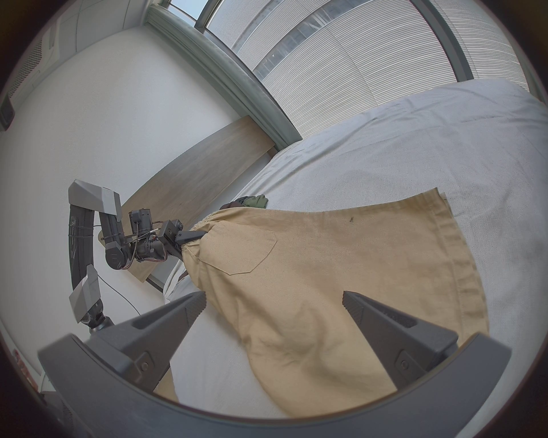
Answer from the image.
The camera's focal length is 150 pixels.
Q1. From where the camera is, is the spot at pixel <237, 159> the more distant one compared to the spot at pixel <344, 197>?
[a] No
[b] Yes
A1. b

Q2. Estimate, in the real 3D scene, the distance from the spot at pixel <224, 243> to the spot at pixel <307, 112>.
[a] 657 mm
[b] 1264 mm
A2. b

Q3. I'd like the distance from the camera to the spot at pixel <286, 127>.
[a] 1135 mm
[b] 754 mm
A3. a

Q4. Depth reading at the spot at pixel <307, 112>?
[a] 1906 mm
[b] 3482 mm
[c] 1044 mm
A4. c

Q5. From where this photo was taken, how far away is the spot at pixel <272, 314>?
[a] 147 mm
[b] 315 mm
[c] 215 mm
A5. a

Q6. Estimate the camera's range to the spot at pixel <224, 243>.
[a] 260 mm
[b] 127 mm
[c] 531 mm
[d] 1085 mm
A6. a

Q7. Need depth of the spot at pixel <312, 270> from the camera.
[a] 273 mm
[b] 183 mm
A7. b

